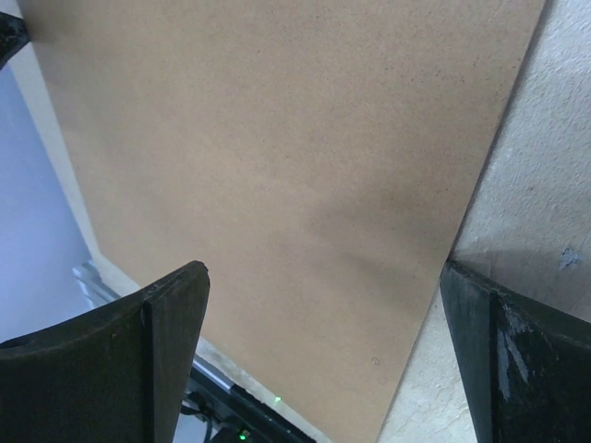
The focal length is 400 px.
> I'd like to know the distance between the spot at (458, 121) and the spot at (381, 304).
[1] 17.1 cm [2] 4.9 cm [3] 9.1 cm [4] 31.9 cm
[3]
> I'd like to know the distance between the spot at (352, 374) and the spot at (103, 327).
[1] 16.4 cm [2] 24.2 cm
[1]
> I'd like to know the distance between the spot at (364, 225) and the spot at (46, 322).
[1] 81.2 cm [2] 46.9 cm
[2]
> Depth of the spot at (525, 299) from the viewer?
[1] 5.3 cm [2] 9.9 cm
[2]
